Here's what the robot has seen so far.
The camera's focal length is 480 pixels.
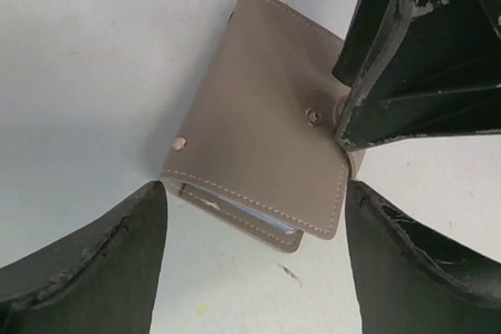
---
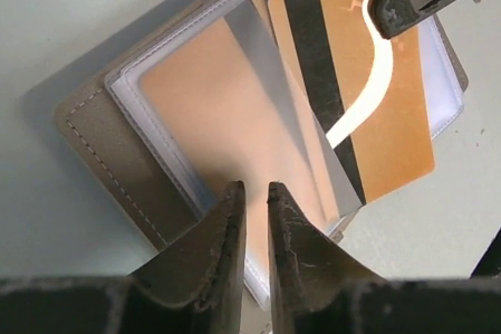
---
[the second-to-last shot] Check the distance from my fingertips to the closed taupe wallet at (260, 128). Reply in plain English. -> About 6.5 centimeters straight-line.
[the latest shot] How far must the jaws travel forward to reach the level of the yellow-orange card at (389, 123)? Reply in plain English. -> 3.8 centimeters or so.
